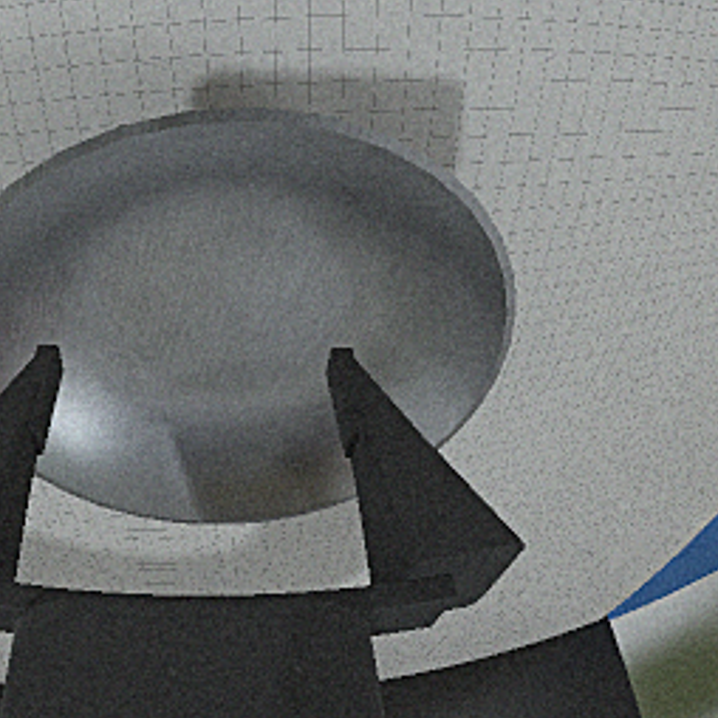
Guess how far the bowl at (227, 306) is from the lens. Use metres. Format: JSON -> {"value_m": 0.184}
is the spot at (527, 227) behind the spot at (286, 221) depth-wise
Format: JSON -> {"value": true}
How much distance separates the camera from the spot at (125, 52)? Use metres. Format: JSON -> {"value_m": 0.121}
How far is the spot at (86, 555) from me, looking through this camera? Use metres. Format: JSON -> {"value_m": 0.310}
